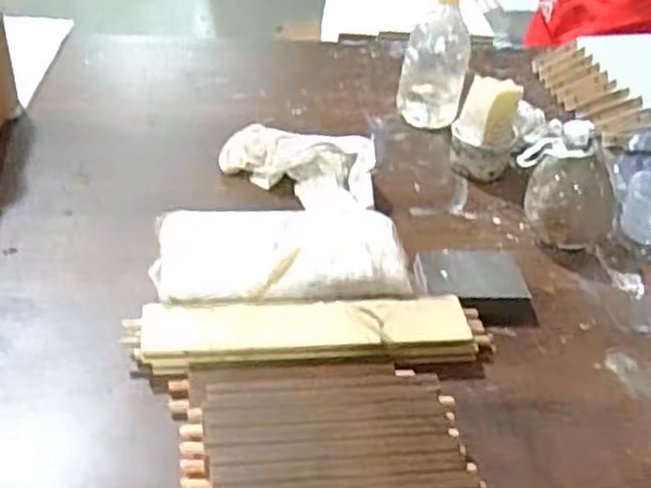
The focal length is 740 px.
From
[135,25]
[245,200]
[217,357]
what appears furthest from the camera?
[135,25]

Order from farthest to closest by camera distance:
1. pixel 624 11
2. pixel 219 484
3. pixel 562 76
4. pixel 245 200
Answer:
pixel 624 11
pixel 562 76
pixel 245 200
pixel 219 484

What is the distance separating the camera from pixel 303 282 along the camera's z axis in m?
0.655

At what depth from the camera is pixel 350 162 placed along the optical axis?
81.3 centimetres

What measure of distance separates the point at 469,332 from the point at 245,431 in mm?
239

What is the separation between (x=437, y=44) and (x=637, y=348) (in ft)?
1.374

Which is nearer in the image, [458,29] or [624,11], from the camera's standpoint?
[458,29]

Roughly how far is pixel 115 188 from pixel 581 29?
3.428 ft

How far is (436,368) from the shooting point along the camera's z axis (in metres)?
0.651

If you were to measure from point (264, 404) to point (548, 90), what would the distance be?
2.353 feet

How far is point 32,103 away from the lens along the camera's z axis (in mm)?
907

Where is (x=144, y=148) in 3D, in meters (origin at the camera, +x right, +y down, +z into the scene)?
(-0.217, -0.115, 0.875)

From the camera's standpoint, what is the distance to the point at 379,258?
677 mm

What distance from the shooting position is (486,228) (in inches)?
32.01

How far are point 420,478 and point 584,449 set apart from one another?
177 mm

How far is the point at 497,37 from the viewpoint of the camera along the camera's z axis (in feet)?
6.881

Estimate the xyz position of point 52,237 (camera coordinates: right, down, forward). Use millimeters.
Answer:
(-275, -6, 733)

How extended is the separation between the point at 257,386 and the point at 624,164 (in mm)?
507

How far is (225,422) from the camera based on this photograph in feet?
1.680

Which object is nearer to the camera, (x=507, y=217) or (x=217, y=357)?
(x=217, y=357)

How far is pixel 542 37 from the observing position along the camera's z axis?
1.624m

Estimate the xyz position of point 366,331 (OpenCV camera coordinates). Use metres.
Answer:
(0.036, 0.075, 0.641)

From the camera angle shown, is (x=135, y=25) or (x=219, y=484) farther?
(x=135, y=25)
